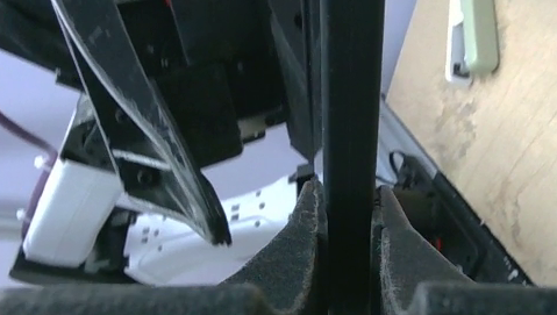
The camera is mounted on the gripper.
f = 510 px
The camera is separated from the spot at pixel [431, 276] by 8 cm.
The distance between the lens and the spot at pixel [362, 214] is 10 cm.
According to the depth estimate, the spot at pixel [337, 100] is 10 cm from the camera.
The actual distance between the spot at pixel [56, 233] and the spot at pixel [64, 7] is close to 31 cm.
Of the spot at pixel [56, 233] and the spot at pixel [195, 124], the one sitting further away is the spot at pixel [56, 233].
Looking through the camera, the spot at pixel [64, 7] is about 21 cm away.
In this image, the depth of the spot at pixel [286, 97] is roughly 24 cm.
